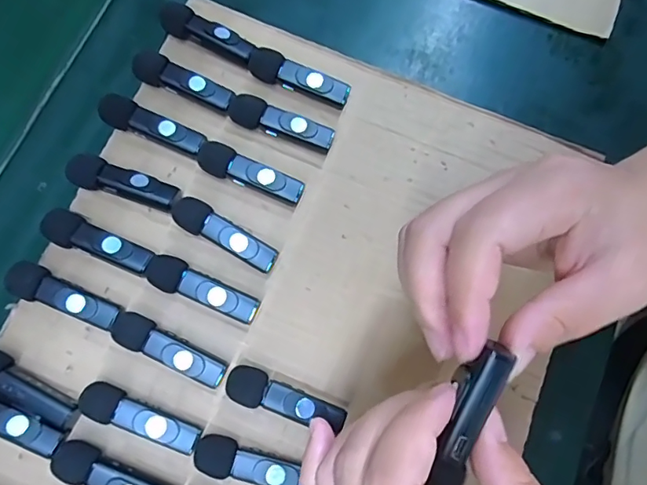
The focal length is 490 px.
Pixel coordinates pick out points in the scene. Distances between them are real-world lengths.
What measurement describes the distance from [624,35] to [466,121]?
0.158 meters

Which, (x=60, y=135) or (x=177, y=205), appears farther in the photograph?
(x=60, y=135)

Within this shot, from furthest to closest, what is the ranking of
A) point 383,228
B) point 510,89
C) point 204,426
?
point 510,89 → point 383,228 → point 204,426

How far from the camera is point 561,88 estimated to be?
0.358 meters

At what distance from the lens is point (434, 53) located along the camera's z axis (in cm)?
35.9

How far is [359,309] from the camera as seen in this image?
28.8 centimetres

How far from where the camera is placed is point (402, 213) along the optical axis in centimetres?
30.3

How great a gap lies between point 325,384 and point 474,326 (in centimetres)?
13.2

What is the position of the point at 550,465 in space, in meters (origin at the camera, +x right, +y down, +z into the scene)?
(0.137, 0.134, 0.297)

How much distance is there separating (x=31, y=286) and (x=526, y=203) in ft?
0.827

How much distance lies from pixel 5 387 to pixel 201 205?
0.137 m

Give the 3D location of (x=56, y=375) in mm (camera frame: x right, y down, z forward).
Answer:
(-147, 73, 273)

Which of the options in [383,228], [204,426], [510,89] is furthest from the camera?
[510,89]

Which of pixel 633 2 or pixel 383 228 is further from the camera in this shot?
pixel 633 2

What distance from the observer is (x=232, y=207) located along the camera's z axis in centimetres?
30.0

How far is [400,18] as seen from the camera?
1.193 feet

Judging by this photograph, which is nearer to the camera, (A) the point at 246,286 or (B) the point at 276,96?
(A) the point at 246,286

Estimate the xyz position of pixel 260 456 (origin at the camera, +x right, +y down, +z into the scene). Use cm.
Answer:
(-3.3, 11.1, 25.6)

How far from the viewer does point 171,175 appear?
303 mm

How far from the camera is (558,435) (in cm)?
29.9

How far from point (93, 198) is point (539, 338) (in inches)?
9.97

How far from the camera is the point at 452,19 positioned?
14.42 inches

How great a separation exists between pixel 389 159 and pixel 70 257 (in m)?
0.199
